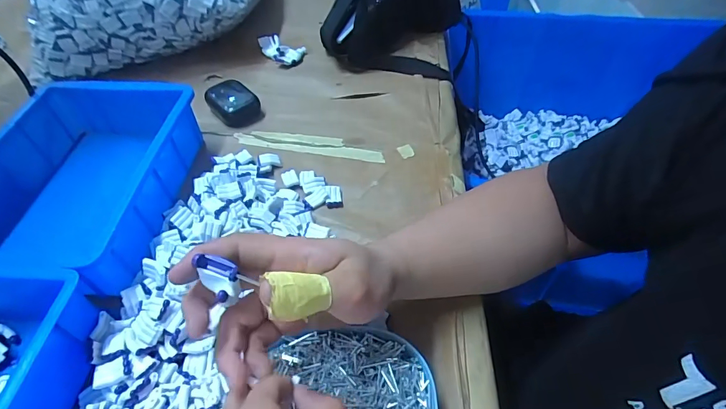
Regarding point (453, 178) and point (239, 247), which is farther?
point (453, 178)

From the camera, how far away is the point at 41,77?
565mm

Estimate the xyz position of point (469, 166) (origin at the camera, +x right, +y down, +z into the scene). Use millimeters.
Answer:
(219, -78, 824)

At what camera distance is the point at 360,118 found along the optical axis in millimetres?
535

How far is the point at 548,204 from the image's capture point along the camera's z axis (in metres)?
0.365

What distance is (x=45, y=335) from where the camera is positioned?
0.939ft

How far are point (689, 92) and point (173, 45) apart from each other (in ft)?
2.030

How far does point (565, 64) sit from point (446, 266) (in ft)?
2.630

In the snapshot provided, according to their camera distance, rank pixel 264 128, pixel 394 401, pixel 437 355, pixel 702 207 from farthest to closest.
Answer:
pixel 264 128
pixel 437 355
pixel 394 401
pixel 702 207

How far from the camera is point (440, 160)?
0.478 m

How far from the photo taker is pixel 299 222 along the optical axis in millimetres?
405

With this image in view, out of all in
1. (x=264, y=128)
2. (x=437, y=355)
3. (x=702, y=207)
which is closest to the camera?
(x=702, y=207)

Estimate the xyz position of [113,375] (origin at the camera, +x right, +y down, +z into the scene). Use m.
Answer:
(-0.186, 0.128, 0.299)

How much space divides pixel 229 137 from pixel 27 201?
0.730 feet

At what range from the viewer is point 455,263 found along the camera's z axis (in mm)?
328

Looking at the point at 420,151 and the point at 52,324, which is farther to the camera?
the point at 420,151

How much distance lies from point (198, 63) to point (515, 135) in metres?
0.650

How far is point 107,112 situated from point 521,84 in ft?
2.768

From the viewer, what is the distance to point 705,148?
23.1 cm

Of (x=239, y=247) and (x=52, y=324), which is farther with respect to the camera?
(x=52, y=324)

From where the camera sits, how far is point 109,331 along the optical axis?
32.9cm

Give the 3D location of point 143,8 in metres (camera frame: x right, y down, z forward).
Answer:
(-0.291, -0.259, 0.531)
